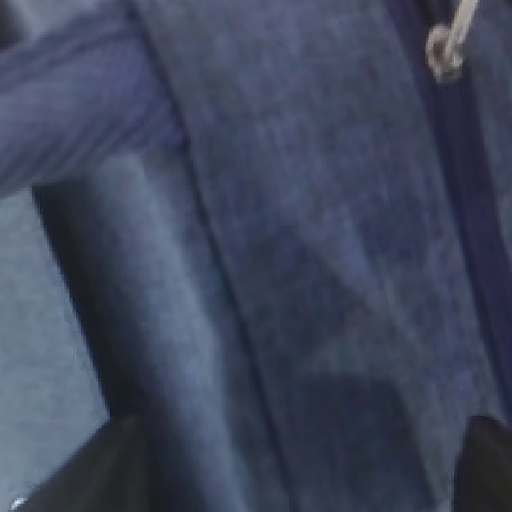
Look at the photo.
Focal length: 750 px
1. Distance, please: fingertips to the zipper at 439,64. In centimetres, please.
6.6
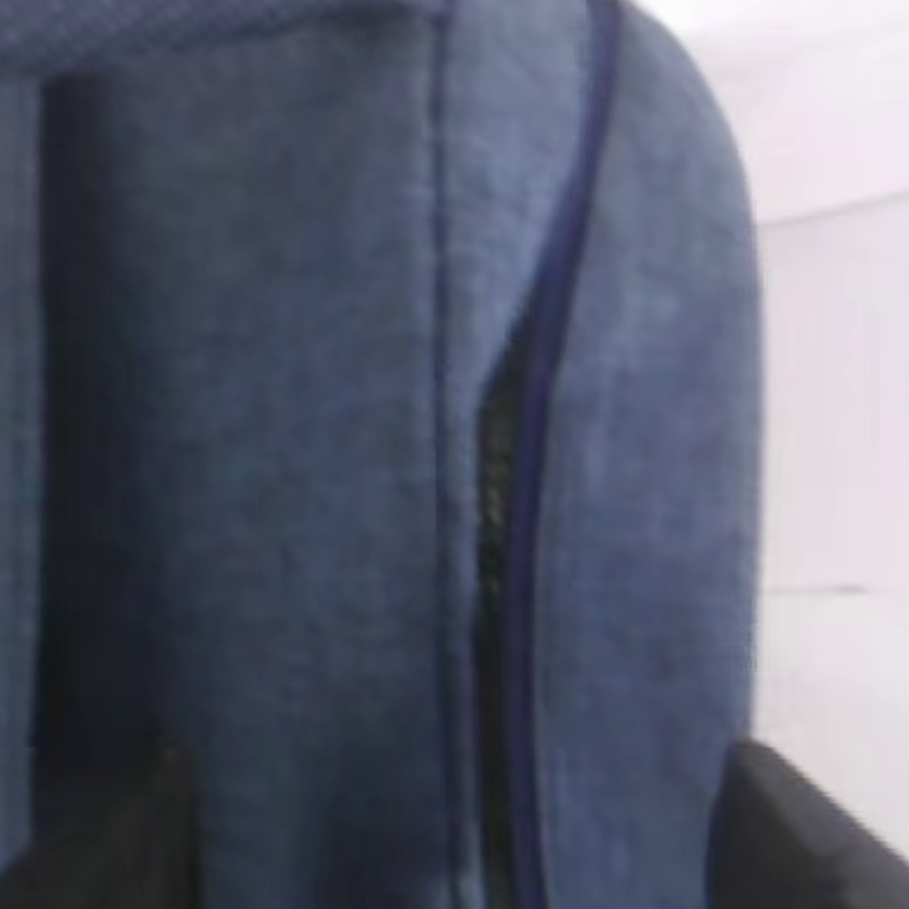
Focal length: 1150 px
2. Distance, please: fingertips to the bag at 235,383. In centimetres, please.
5.3
